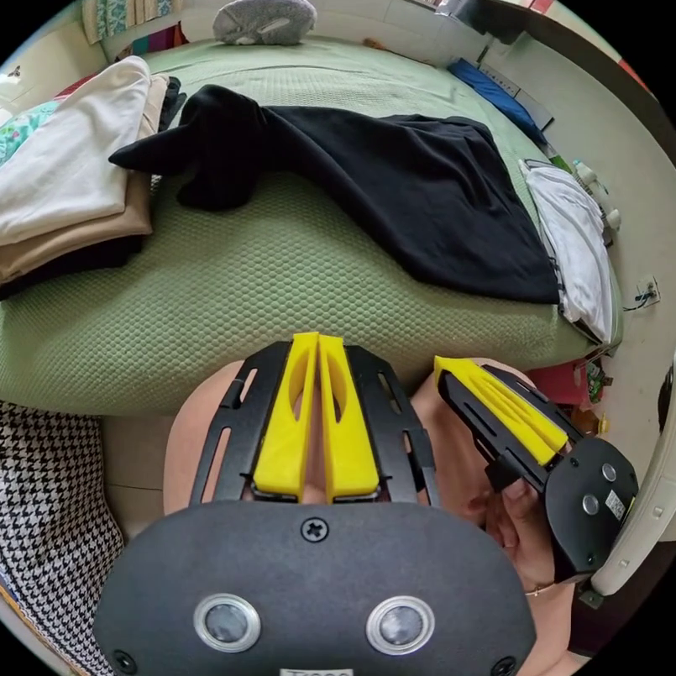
**Question:** I'm checking: the green bed at <248, 278> further than 410 millimeters from the camera?
**Answer:** no

**Question:** Estimate how far the green bed at <248, 278> lies from the black short-sleeve shirt at <408, 186> in the physical scene.
**Answer:** approximately 194 millimeters

**Question:** How far does the black short-sleeve shirt at <408, 186> lie from the point of view of this shot?
**Answer:** approximately 222 millimeters

**Question:** Which is at less depth: the spot at pixel <274, 311> or the spot at pixel <233, 463>?
**Answer:** the spot at pixel <233, 463>

